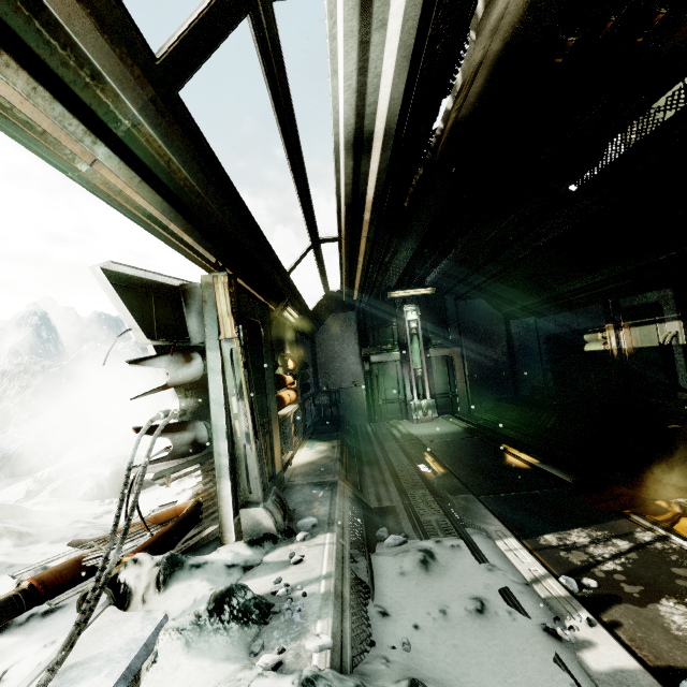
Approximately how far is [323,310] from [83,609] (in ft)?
28.5

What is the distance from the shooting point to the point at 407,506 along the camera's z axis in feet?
16.0

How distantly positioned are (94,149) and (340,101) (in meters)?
1.73

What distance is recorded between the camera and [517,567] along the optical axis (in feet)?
10.7

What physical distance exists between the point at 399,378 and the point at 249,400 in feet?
30.5

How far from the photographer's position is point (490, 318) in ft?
40.5

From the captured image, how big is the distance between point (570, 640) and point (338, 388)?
394 inches

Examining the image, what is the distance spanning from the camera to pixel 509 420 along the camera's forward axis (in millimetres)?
10234

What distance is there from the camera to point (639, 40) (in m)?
3.09

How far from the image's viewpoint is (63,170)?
164 cm

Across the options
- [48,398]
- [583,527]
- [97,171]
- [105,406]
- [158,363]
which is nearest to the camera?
[97,171]

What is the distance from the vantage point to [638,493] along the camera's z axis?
443 cm

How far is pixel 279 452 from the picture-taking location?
498cm

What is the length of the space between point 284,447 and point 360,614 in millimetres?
4211

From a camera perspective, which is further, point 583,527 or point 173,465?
point 583,527

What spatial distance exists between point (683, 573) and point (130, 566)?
15.4 ft

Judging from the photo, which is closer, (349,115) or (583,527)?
(349,115)

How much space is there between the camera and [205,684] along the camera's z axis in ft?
5.82

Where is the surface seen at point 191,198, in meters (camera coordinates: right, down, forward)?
(-1.06, -1.02, 2.41)

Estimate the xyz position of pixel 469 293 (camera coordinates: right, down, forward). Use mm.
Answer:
(4114, -1628, 11203)

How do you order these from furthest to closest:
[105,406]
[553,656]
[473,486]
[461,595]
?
[105,406]
[473,486]
[461,595]
[553,656]

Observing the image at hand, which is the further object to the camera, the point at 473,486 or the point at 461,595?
the point at 473,486

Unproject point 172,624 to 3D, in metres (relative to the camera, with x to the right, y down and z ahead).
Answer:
(-1.03, 1.69, 2.06)
